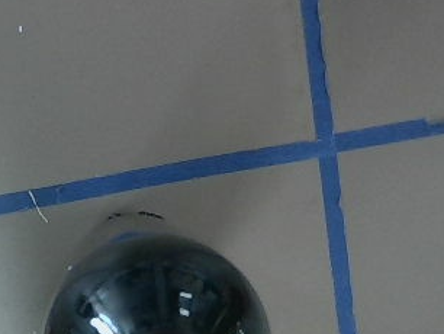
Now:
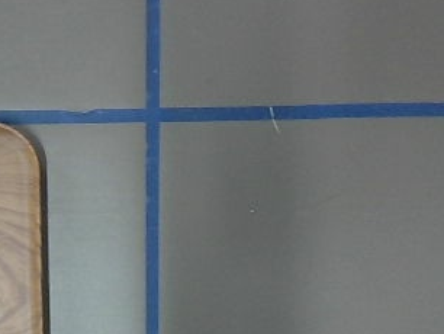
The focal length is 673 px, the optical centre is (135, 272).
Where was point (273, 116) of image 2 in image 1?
[35, 203]
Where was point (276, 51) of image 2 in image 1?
[21, 115]
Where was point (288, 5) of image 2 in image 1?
[23, 49]
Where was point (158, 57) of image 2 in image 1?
out of view
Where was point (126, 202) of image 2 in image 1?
out of view
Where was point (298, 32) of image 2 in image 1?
[45, 84]
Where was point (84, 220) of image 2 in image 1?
out of view
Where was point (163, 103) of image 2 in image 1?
out of view
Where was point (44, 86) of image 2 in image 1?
out of view
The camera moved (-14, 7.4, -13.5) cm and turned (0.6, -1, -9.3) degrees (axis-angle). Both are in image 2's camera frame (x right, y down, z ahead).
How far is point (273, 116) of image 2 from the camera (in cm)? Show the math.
Same point in image 1: (35, 203)
Lens distortion: small
With the camera's turn undone = (35, 203) rotated by (-0.6, 1, 9.3) degrees = (59, 196)
Parallax in x = 59 − 273 = -214 px
Pixels from centre = 59 − 135 = -76 px
Depth = (focal length × move right − pixels from centre × move ahead) / parallax = (673 × (-14) − (-76) × (-13.5)) / (-214) = (-9422 − 1026) / (-214) = -10448 / (-214) = 48.8 cm
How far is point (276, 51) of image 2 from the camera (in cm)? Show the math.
Same point in image 1: (21, 115)
Lens distortion: small
With the camera's turn undone = (21, 115) rotated by (-0.6, 1, 9.3) degrees = (59, 107)
Parallax in x = 59 − 276 = -217 px
Pixels from centre = 59 − 135 = -76 px
Depth = (focal length × move right − pixels from centre × move ahead) / parallax = (673 × (-14) − (-76) × (-13.5)) / (-217) = (-9422 − 1026) / (-217) = -10448 / (-217) = 48.1 cm
